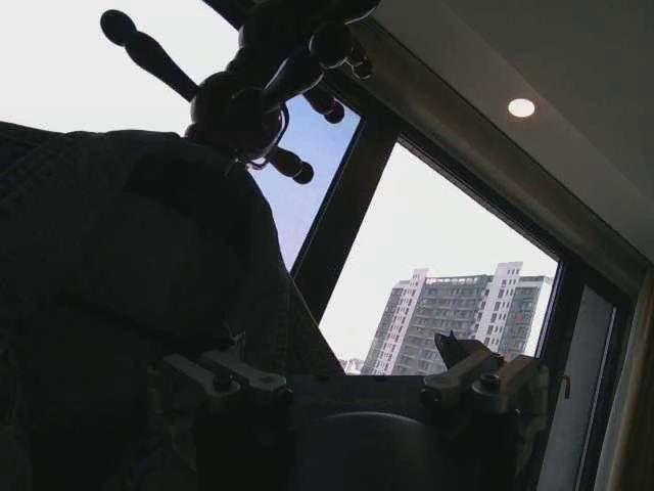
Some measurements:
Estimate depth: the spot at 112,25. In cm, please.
The spot at 112,25 sits about 36.9 centimeters away.
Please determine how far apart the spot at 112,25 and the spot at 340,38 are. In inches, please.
Looks like 9.2 inches.
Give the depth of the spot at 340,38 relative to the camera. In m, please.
The camera is 0.281 meters from the spot at 340,38.
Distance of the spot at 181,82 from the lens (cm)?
About 37.3 centimeters.
